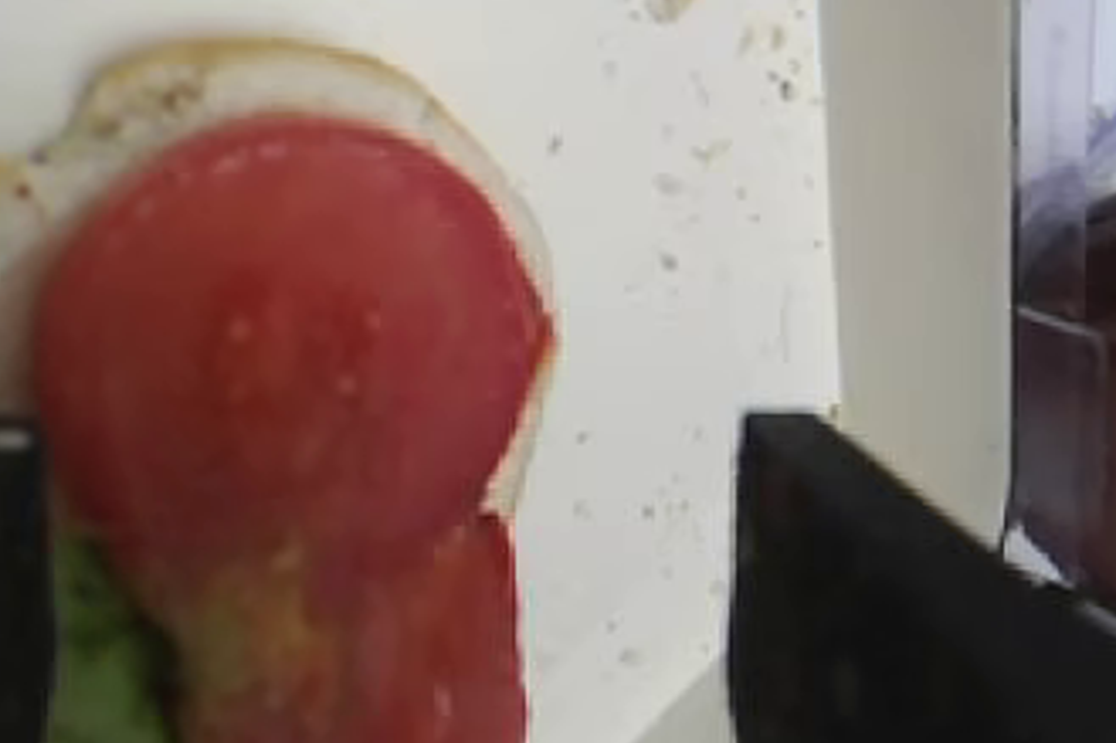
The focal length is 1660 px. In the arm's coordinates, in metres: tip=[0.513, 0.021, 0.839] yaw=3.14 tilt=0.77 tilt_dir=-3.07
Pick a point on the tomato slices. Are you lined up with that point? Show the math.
Tomato slices: at (296, 432)
Going straight down, the gripper lands at: (184, 418)
Offset right in the picture ≈ 0.010 m
Offset up in the picture ≈ -0.004 m
Picture right, in the arm's axes = (cos(yaw), sin(yaw)) = (cos(3.14), sin(3.14)) = (-1.000, 0.002)
Picture up, in the arm's axes = (-sin(yaw), cos(yaw)) = (-0.002, -1.000)
Move = offset right × picture right + offset up × picture up = 0.010 × (-1.000, 0.002) + (-0.004) × (-0.002, -1.000) = (-0.010, 0.004) m
New position = tip + move = (0.513, 0.021) + (-0.010, 0.004) = (0.503, 0.025) m
Distance to move = √((-0.010)² + 0.004²) = 0.011 m
Lined up (within 0.02 m)? 0.011 < 0.02, so yes
